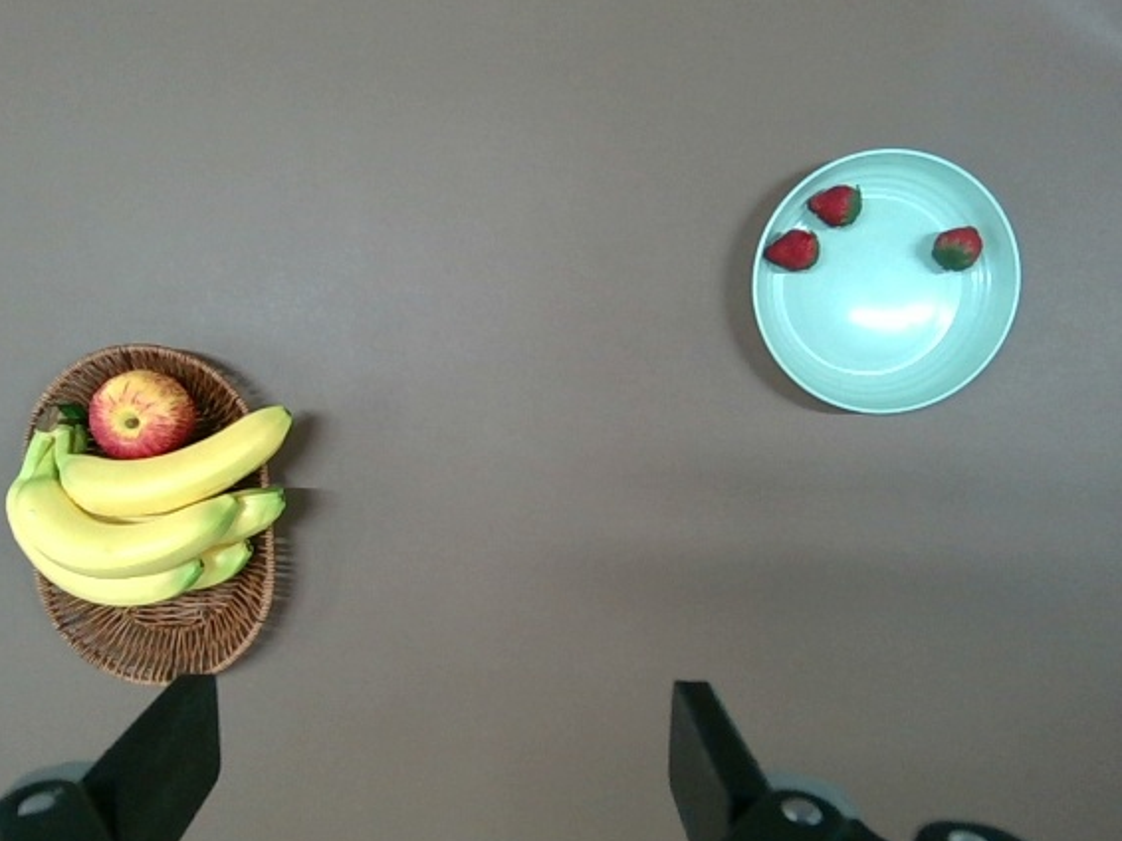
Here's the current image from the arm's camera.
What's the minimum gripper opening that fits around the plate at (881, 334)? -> 19.8 cm
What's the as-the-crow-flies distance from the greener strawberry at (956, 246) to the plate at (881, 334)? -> 8.0 cm
